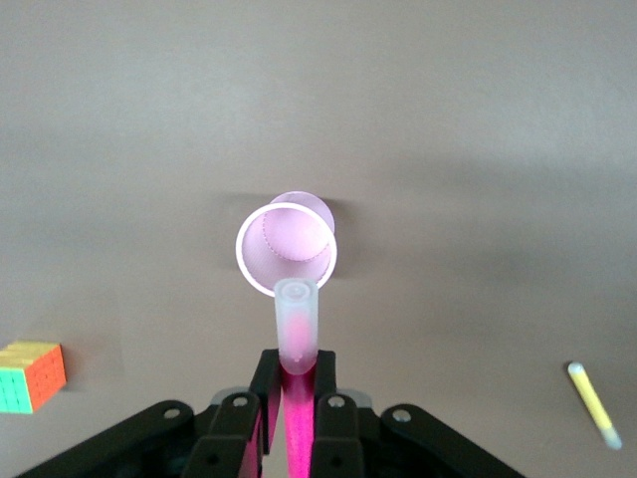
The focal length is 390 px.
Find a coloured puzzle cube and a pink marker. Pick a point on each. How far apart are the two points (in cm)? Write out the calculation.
Coloured puzzle cube: at (32, 365), depth ≈ 45.3 cm
Pink marker: at (295, 294), depth ≈ 13.4 cm
Gap in the image plane ≈ 35.7 cm
Depth gap = 45.3 − 13.4 = 31.9 cm
Total distance = √(gap in the image plane² + depth gap²) = √(35.7² + 31.9²) = 47.9 cm
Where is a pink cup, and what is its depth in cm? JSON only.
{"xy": [286, 239], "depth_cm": 43.6}
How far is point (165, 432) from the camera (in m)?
0.102
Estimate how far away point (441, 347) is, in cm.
46.7
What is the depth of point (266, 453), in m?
0.131
